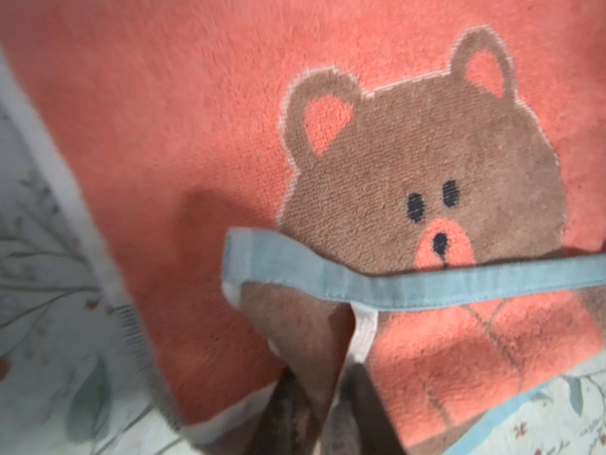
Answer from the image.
> Who's farther from the camera here, the spot at pixel (460,354) or the spot at pixel (89,78)?
The spot at pixel (460,354)
> What is the depth value of the spot at pixel (229,279)? Give it in inches.
3.5 inches
> distance camera the spot at pixel (171,72)
Give it in inches.
3.4 inches
> Give me the range from the camera to the spot at pixel (510,453). Give it in inches.
6.3 inches
> How far apart are the spot at pixel (89,78) and the spot at pixel (229,279) in real space, point to point? Give it in inches.
2.8 inches
